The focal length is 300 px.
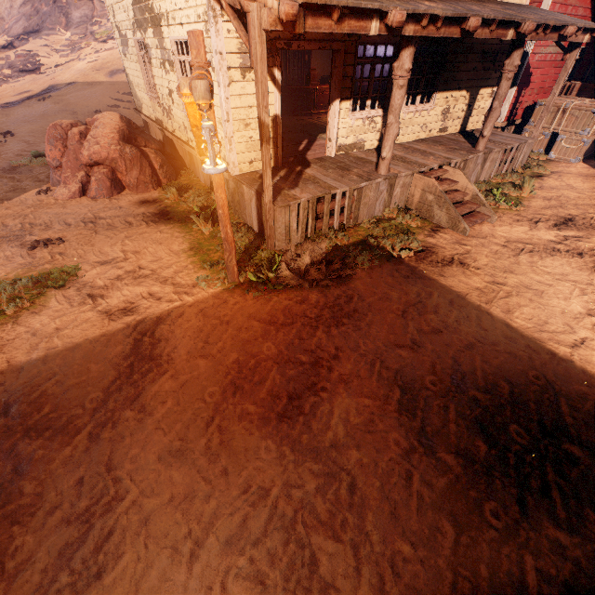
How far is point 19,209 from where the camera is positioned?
7.57 meters

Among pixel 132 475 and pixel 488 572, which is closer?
pixel 488 572

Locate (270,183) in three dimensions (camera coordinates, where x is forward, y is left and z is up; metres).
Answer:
(5.31, 0.49, 2.03)

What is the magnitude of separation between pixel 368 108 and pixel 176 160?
6.87 metres

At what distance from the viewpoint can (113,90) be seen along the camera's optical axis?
17.2m

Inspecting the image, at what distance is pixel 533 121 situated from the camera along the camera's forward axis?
11.6 m

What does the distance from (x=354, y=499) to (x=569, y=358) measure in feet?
12.1

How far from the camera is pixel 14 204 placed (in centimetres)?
777

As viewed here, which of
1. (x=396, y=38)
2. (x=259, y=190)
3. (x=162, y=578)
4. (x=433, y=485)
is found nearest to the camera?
(x=162, y=578)

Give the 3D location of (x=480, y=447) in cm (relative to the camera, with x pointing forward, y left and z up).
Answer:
(322, -198, -162)

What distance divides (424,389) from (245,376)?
2.28m

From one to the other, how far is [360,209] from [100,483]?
21.5ft

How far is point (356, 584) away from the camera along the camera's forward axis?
239 cm

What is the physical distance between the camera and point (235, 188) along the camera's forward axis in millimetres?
6848

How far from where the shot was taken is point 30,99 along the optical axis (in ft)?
54.5

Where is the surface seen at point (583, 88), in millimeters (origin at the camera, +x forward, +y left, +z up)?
(12117, -11644, 8501)

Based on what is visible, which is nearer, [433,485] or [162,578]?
[162,578]

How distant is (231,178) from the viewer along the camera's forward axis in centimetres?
682

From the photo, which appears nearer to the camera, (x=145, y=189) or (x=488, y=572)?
(x=488, y=572)

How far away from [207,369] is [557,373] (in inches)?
183

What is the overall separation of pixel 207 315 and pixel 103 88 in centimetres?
2012

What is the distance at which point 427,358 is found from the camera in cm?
411

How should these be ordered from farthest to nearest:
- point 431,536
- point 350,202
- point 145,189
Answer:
point 145,189 → point 350,202 → point 431,536
